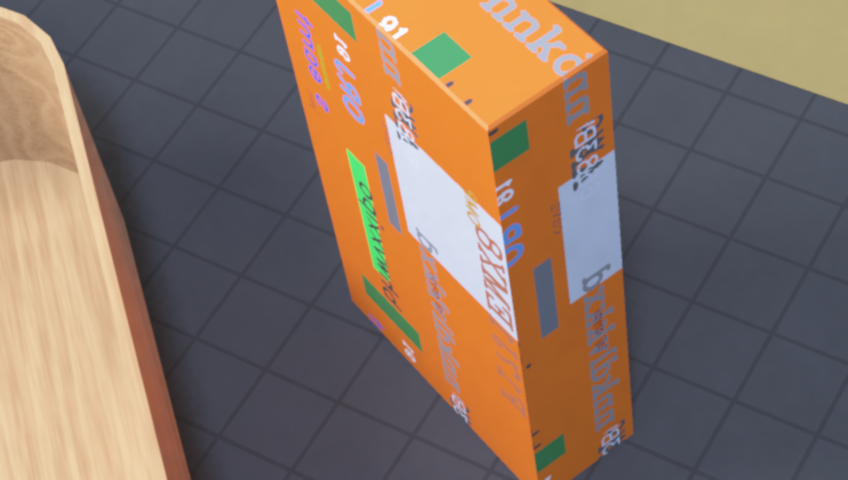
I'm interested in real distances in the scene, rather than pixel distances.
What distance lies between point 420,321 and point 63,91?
12.6 cm

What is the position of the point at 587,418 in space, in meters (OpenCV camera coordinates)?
(0.046, 0.051, 0.588)

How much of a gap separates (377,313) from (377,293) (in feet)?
0.048

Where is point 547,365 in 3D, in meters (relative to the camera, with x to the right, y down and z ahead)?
(0.033, 0.033, 0.553)

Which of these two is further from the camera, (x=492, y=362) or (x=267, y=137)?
(x=267, y=137)

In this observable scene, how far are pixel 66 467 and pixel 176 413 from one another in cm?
3.7

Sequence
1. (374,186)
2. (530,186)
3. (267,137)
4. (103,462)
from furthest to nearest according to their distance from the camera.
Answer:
(267,137), (103,462), (374,186), (530,186)

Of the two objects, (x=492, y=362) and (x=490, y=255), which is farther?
(x=492, y=362)

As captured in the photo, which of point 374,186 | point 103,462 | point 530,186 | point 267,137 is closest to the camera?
point 530,186

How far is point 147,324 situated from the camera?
64.1 cm

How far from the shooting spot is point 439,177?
513mm

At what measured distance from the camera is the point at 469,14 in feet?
1.597

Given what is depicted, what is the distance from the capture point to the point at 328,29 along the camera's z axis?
0.519 meters

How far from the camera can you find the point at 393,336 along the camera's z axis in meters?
0.636

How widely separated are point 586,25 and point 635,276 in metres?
0.107

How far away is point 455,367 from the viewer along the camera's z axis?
0.598m

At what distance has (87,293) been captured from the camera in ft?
2.178

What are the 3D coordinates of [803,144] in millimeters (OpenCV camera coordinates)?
(122, -31, 670)

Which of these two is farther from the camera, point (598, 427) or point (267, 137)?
point (267, 137)

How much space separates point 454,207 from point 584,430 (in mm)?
105

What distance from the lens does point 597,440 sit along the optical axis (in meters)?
0.601

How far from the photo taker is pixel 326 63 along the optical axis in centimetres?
53.7

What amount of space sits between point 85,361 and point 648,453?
0.178 m
